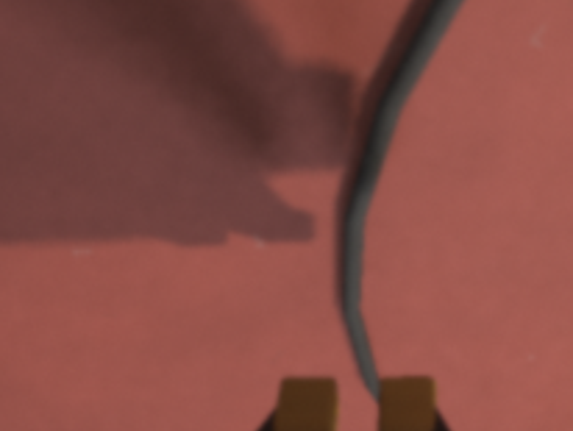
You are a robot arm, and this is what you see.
(1) distance from camera to pixel (x=401, y=357)? (Unit: meters)
Solution: 0.156
(2) What's the distance to pixel (x=68, y=265) from the camera position? (Unit: meters)
Solution: 0.136
(3) checking depth order, pixel (x=515, y=248) or pixel (x=9, y=373) nearer the camera?
Solution: pixel (x=515, y=248)
(4) Measure the straight-line distance from pixel (x=9, y=373) to pixel (x=401, y=357). (Unit: meters)
Solution: 0.090
(5) dist pixel (x=68, y=265) to pixel (x=515, y=248)? (Unit: meters)
Solution: 0.083
